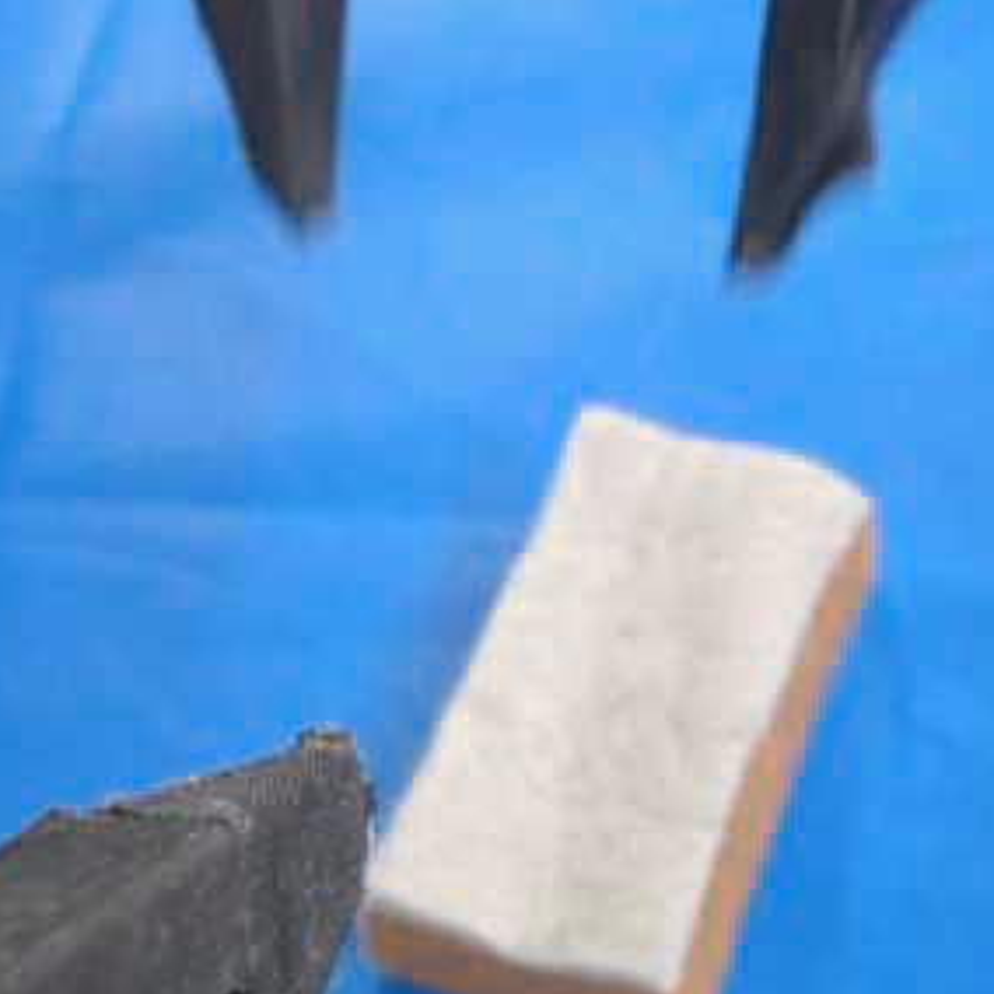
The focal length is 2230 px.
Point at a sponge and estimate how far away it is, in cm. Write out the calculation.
Location: (624, 722)
Endpoints: (465, 669), (793, 789)
Size in the image = √((793 - 465)² + (789 - 669)²) = 349 px
Real size ≈ 6.0 cm
Depth = focal length × real size / size in the image = 2230 × 6.0 / 349 = 38.3 cm
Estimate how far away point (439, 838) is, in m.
0.354
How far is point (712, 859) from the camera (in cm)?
35.1
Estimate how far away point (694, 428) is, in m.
0.430
